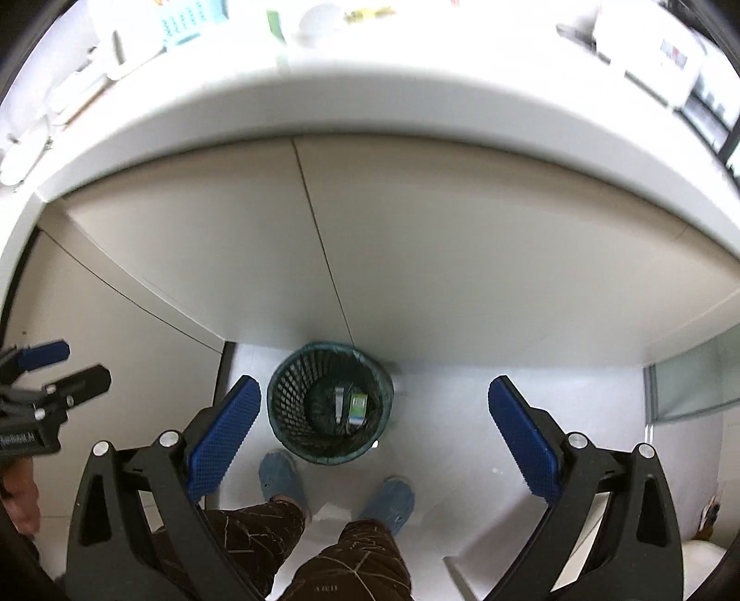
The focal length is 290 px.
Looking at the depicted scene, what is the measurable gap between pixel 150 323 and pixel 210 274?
0.29 metres

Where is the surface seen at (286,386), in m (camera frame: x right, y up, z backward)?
(-0.227, -0.214, -0.669)

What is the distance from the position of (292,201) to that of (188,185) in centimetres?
10.1

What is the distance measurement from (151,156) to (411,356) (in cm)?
64.6

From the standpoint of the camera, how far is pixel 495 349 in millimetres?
582

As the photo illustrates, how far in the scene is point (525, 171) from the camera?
0.16 m

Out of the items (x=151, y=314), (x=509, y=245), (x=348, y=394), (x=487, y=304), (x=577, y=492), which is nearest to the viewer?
(x=577, y=492)

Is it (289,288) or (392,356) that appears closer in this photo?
(289,288)

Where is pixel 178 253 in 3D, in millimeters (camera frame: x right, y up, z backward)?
(-273, 66, -319)

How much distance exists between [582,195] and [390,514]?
2.701 feet

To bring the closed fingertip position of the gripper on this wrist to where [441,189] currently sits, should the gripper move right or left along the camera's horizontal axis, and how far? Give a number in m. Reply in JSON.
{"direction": "right", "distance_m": 0.046}

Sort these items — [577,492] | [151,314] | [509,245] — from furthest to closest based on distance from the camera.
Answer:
[151,314], [509,245], [577,492]

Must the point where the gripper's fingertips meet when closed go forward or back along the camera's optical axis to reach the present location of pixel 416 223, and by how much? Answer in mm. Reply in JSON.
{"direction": "forward", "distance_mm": 105}

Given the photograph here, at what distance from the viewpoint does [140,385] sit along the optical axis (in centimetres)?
44.7

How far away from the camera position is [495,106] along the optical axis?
11.5cm

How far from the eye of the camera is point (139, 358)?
45.1 cm

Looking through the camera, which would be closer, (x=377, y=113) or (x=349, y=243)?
(x=377, y=113)

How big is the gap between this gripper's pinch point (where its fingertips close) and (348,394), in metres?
0.73

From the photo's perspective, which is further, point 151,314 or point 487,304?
point 151,314

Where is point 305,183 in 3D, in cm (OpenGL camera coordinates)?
(-5.4, 9.0, -20.0)

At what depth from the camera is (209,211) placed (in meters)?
0.24

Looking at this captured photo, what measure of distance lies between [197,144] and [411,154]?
0.494ft

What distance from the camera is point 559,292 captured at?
31.0 cm

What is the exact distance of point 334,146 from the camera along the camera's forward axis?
0.16 metres

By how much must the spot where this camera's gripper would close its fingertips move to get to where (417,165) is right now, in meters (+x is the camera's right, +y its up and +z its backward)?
(0.026, 0.127, -0.044)

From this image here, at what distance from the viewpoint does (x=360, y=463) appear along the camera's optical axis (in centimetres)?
75.5

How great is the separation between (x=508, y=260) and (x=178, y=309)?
689 millimetres
